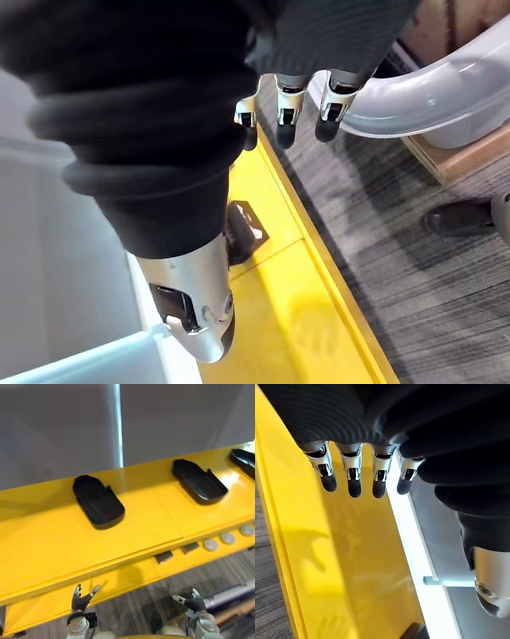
Q: Next, the distance between the spot at pixel (375, 361) and the spot at pixel (486, 295). (in m)
A: 0.263
Q: Which of the spot at pixel (375, 174) and the spot at pixel (375, 361) is the camera farther from?
A: spot at pixel (375, 174)
Q: Along the viewing direction, how far away is the spot at pixel (486, 295) (m)?
A: 0.447
Q: What's the distance from my viewpoint to the spot at pixel (349, 243) (m)?
A: 0.612
Q: how far between the spot at pixel (375, 174) and the spot at pixel (349, 243)
(in m)
A: 0.182
Q: dist the spot at pixel (211, 279) to the spot at pixel (254, 156) (m)?
A: 0.490
Q: Depth to the spot at pixel (211, 279), please. (in m)
A: 0.065
Q: Range to the spot at pixel (254, 156) (m)?
A: 0.540
